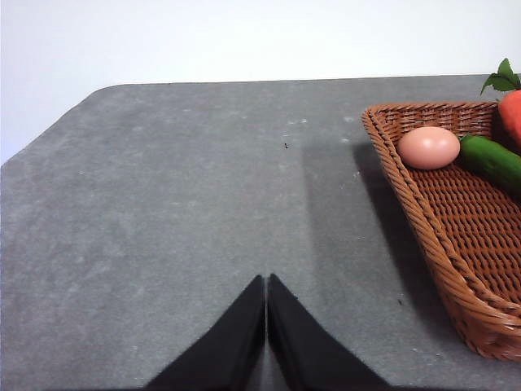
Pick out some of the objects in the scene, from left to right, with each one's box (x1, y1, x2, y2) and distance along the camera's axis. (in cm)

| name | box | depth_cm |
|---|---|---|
| brown wicker basket | [362, 102, 521, 360] | 30.3 |
| pink egg | [397, 126, 460, 169] | 36.4 |
| green cucumber | [460, 134, 521, 200] | 35.6 |

